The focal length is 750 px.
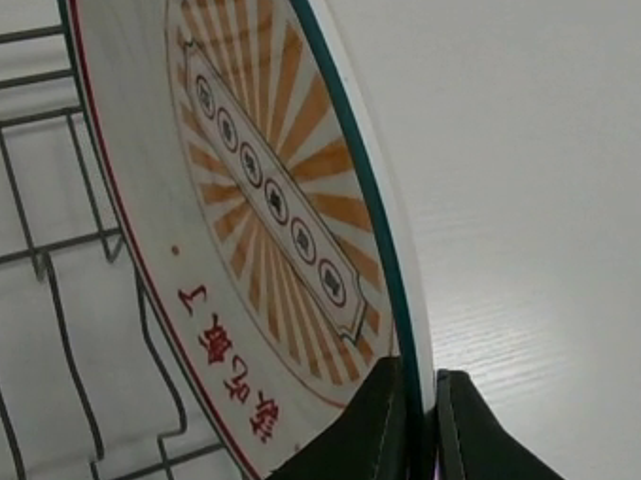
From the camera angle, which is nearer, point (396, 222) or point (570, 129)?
point (396, 222)

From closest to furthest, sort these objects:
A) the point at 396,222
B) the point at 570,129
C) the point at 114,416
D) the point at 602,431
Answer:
the point at 396,222
the point at 114,416
the point at 602,431
the point at 570,129

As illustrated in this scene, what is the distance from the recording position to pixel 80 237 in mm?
377

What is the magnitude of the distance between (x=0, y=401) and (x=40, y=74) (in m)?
0.158

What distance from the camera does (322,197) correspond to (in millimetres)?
157

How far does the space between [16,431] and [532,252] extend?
0.274m

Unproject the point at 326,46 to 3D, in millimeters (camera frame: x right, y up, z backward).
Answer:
(1, 30, -116)

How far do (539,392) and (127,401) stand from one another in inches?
8.32

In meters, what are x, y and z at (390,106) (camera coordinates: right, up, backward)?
(0.039, 0.073, -0.413)

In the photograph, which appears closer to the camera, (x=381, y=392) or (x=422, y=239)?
(x=381, y=392)

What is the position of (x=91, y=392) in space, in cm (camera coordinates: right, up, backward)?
(-10.6, -7.2, -36.4)

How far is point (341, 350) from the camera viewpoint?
0.175 meters

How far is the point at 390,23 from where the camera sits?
1.391ft

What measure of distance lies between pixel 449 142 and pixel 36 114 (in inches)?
8.25

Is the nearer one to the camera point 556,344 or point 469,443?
point 469,443

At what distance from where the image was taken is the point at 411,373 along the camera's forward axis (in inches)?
4.87

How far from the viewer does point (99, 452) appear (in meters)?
0.357

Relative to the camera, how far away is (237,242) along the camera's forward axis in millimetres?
209

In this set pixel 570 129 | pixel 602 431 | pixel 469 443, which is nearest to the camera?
pixel 469 443

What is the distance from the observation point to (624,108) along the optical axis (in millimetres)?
434

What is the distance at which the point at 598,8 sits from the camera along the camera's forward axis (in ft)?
1.465

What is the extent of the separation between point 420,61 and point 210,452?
0.780ft

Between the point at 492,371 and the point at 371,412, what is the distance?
29.4 centimetres
